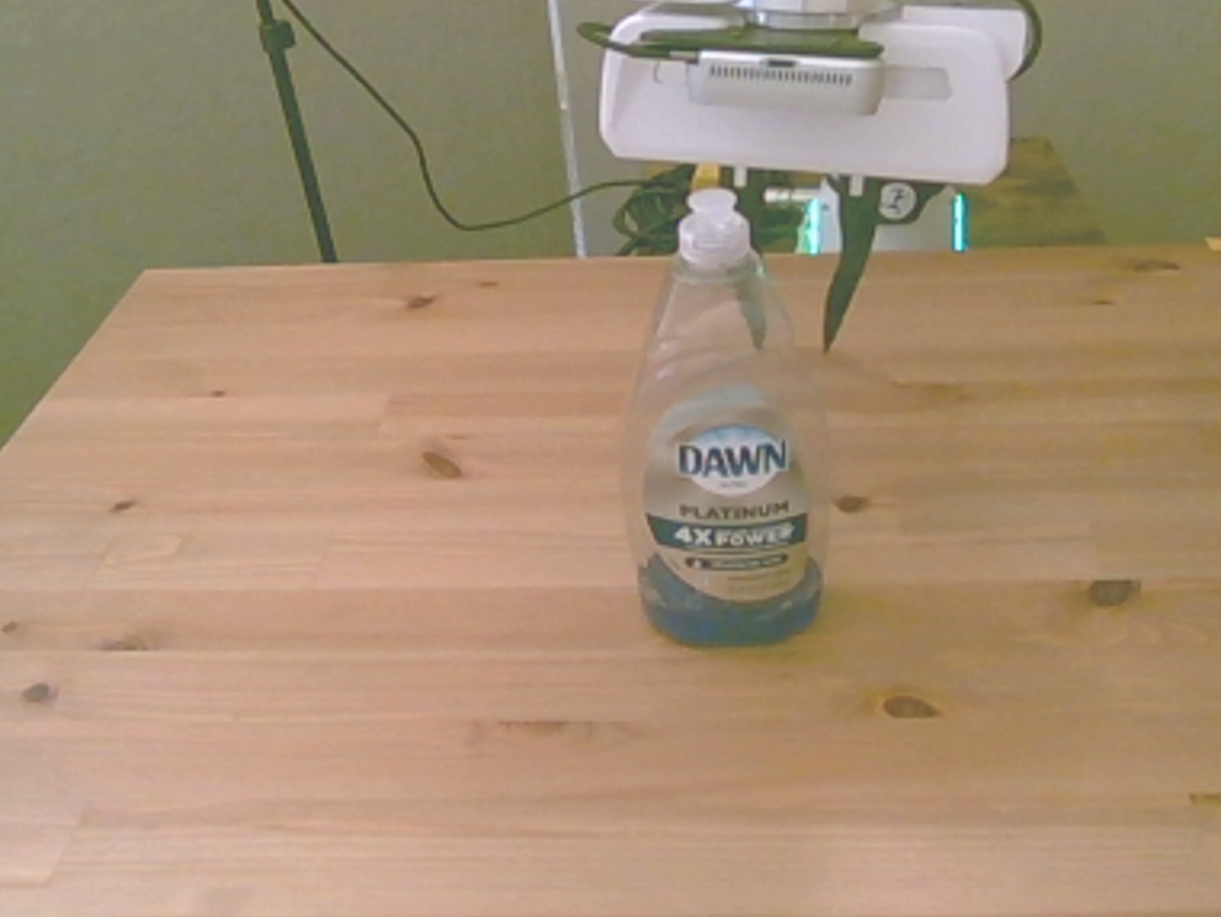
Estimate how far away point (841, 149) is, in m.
0.607
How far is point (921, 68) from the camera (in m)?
0.586
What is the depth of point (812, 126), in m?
0.606
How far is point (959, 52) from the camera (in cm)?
57.6
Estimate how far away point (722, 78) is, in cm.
60.8
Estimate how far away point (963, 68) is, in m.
0.579
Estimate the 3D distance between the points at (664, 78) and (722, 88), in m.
0.029
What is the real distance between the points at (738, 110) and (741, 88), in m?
0.011
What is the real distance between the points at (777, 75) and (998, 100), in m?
0.105
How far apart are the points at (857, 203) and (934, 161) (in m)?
0.044
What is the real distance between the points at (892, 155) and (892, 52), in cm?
4.8
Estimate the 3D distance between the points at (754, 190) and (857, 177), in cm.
5.2
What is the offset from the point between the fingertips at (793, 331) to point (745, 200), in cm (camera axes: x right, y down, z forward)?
-2.7, -6.6, -3.3
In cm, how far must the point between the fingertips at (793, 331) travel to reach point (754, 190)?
8.2
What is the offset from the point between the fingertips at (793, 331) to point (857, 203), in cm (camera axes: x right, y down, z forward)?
2.8, -6.3, -4.6
